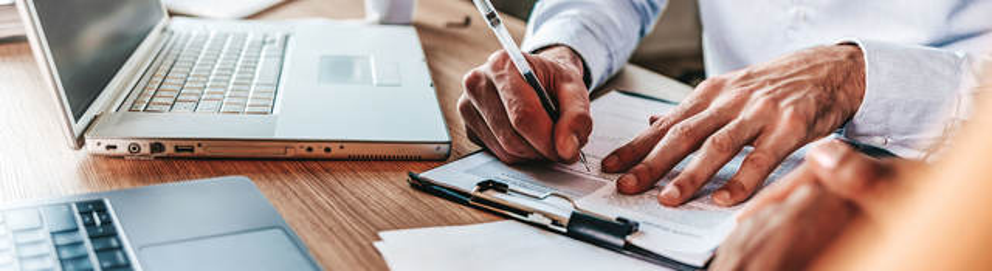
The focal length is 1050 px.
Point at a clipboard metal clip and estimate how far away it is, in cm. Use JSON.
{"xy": [554, 220], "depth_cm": 64.0}
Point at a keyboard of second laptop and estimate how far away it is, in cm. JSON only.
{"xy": [214, 73], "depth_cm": 82.0}
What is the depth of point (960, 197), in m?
0.339
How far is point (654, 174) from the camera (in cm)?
69.5
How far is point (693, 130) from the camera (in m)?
0.728
